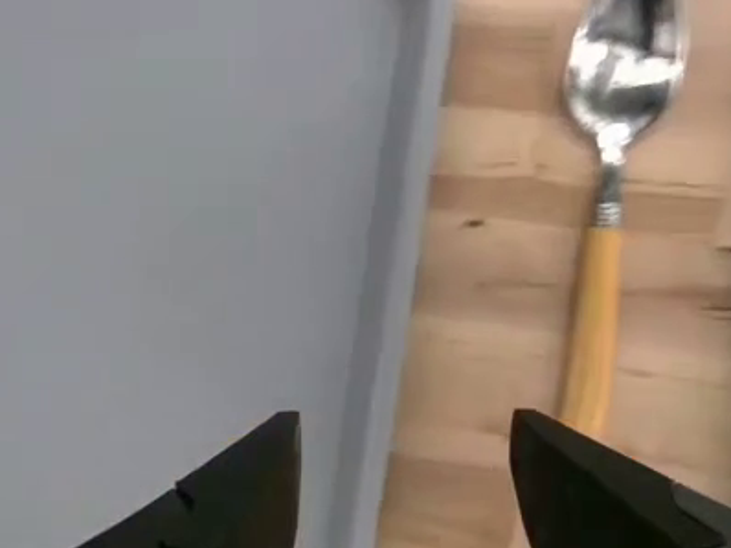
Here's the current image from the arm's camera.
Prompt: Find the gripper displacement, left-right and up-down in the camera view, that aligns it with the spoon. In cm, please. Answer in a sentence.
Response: Shift 10.0 centimetres to the right and 7.8 centimetres up.

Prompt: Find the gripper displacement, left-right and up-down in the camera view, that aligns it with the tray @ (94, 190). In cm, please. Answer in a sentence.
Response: Shift 13.3 centimetres to the left and 2.1 centimetres up.

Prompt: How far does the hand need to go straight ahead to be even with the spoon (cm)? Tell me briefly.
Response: Still 16.7 centimetres.

